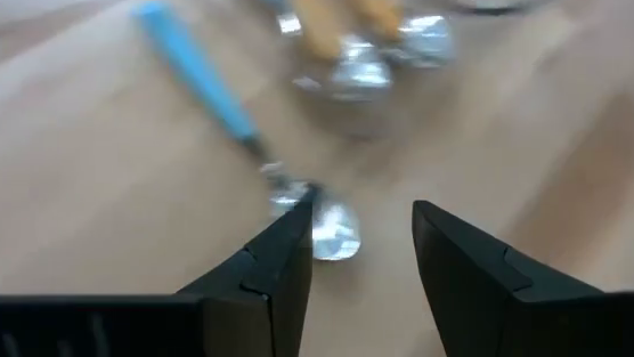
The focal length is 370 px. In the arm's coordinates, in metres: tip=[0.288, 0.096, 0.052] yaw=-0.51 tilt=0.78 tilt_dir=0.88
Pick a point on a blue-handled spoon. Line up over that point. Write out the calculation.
Blue-handled spoon: at (240, 128)
Where the gripper would land: (334, 250)
Error right in the image ≈ -0.045 m
Error up in the image ≈ 0.056 m
Image right, in the arm's axes = (cos(yaw), sin(yaw)) = (cos(-0.51), sin(-0.51)) = (0.873, -0.488)
Image up, in the arm's axes = (-sin(yaw), cos(yaw)) = (0.488, 0.873)
Move = error right × image right + error up × image up = -0.045 × (0.873, -0.488) + 0.056 × (0.488, 0.873) = (-0.012, 0.071) m
New position = tip + move = (0.288, 0.096) + (-0.012, 0.071) = (0.276, 0.167) m
Length of the move = √((-0.012)² + 0.071²) = 0.072 m
Already lined up (within 0.02 m)? 0.072 ≥ 0.02, so no
